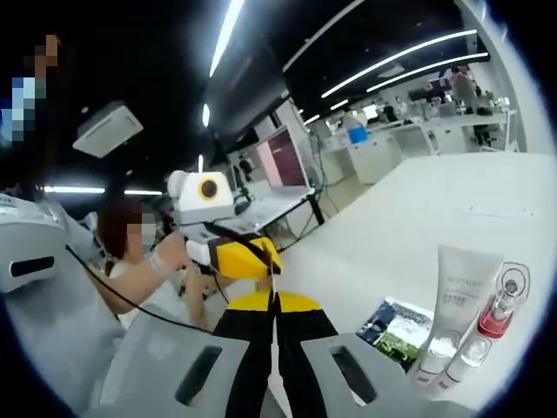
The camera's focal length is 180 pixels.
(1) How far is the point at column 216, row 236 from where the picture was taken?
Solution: 18.6 centimeters.
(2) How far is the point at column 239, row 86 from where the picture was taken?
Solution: 53.4 centimeters.
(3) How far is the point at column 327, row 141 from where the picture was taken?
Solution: 336.2 centimeters.
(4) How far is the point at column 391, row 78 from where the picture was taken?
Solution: 354.3 centimeters.
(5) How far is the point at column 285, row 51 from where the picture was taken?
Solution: 258.3 centimeters.
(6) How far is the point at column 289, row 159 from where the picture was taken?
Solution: 65.1 centimeters.
